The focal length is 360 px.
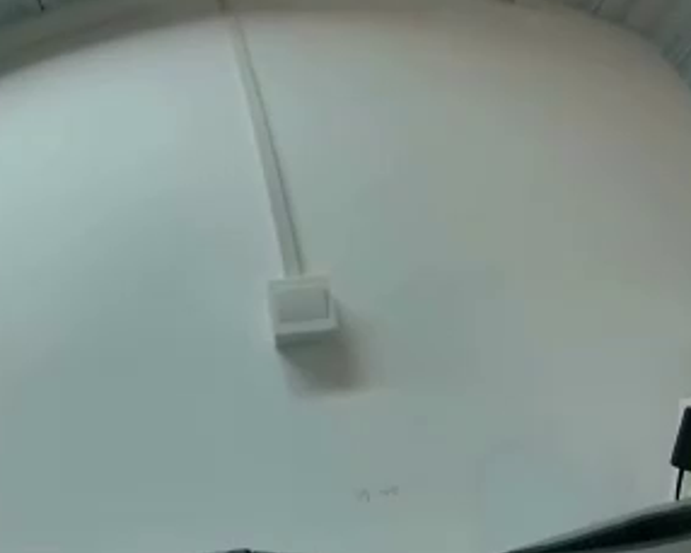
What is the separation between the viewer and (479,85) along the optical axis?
0.888 meters

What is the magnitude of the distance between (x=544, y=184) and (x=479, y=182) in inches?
6.59

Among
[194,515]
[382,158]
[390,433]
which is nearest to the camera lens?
[194,515]

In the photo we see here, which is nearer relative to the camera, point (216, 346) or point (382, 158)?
point (216, 346)

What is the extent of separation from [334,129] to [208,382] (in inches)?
20.66

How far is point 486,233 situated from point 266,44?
641 millimetres

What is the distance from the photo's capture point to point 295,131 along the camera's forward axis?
695 mm

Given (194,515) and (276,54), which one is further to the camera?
(276,54)

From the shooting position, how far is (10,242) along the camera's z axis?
0.490 m

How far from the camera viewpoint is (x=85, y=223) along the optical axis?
20.96 inches

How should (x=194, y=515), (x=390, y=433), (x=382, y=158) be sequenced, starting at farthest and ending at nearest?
(x=382, y=158) → (x=390, y=433) → (x=194, y=515)

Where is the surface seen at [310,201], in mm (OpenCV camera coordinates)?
(-56, -126, 625)

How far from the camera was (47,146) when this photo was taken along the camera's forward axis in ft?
1.974

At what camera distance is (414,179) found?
0.693 m

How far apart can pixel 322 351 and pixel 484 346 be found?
259 mm

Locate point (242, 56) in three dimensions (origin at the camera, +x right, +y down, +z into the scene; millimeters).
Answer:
(-206, -509, 791)

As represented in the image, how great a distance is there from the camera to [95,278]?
1.606ft

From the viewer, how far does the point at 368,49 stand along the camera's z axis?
2.868 feet

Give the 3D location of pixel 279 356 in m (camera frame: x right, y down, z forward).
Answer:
(-0.090, 0.109, 0.493)

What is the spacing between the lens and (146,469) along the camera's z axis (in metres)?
0.380

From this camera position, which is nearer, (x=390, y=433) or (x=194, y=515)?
(x=194, y=515)

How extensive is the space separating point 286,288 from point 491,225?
1.335ft

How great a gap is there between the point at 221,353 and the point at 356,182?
0.378 meters
